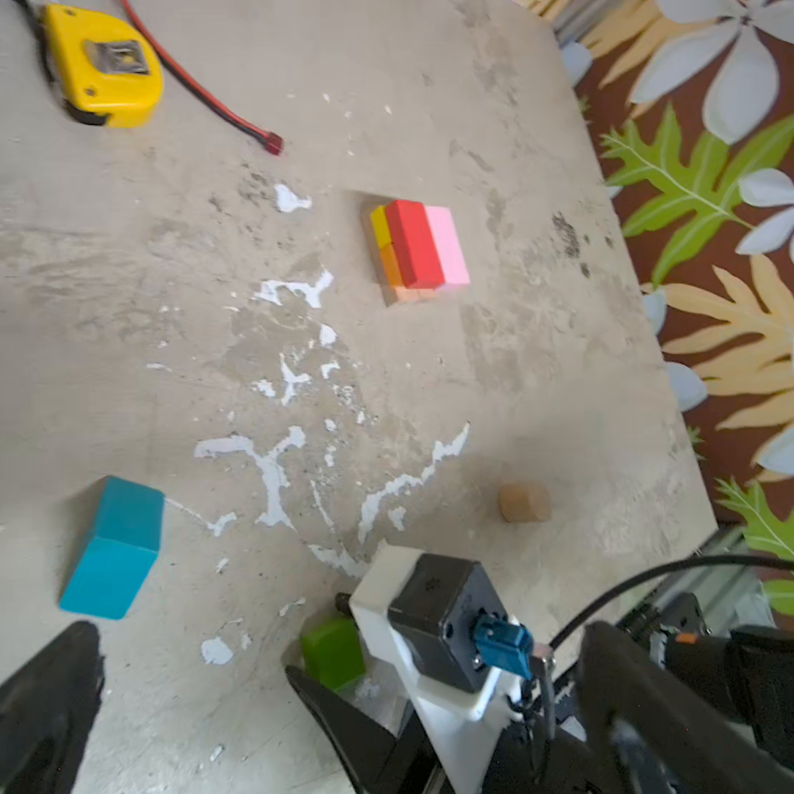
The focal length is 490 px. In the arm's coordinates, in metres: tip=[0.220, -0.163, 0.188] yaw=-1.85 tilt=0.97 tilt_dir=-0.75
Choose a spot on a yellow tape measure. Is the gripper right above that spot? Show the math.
Yellow tape measure: pixel (102, 66)
Spot straight below the gripper: (130, 608)
Error right in the picture ≈ -0.055 m
Error up in the picture ≈ 0.262 m
Picture right, in the arm's axes = (cos(yaw), sin(yaw)) = (cos(-1.85), sin(-1.85)) = (-0.276, -0.961)
Picture up, in the arm's axes = (-sin(yaw), cos(yaw)) = (0.961, -0.276)
Move = error right × picture right + error up × picture up = -0.055 × (-0.276, -0.961) + 0.262 × (0.961, -0.276) = (0.267, -0.019) m
Target = tip + move = (0.220, -0.163) + (0.267, -0.019) = (0.487, -0.182) m
Length of the move = √(0.267² + (-0.019)²) = 0.268 m
Lined up (within 0.02 m)? 0.268 ≥ 0.02, so no
